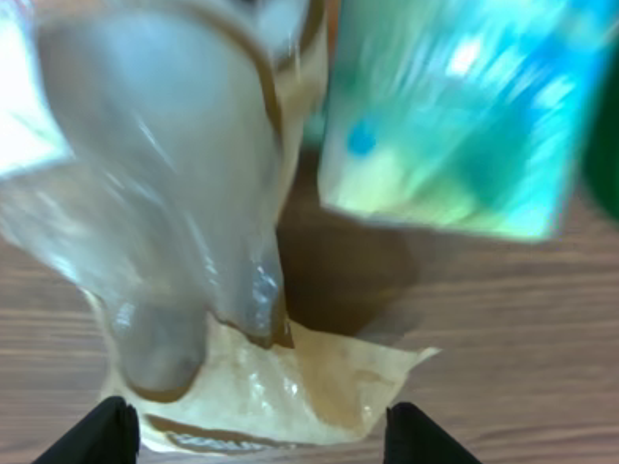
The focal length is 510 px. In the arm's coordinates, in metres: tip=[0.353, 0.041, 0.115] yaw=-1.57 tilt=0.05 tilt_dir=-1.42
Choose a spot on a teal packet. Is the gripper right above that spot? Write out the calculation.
Teal packet: at (476, 33)
Where the gripper would land: (265, 298)
Error right in the image ≈ 0.042 m
Error up in the image ≈ 0.067 m
Image right, in the arm's axes = (cos(yaw), sin(yaw)) = (cos(-1.57), sin(-1.57)) = (0.001, -1.000)
Image up, in the arm's axes = (-sin(yaw), cos(yaw)) = (1.000, 0.001)
Move = error right · image right + error up · image up = 0.042 · (0.001, -1.000) + 0.067 · (1.000, 0.001) = (0.067, -0.042) m
New position = tip + move = (0.353, 0.041) + (0.067, -0.042) = (0.420, -0.001) m
Distance to move = √(0.067² + (-0.042)²) = 0.079 m
Lined up (within 0.02 m)? 0.079 ≥ 0.02, so no
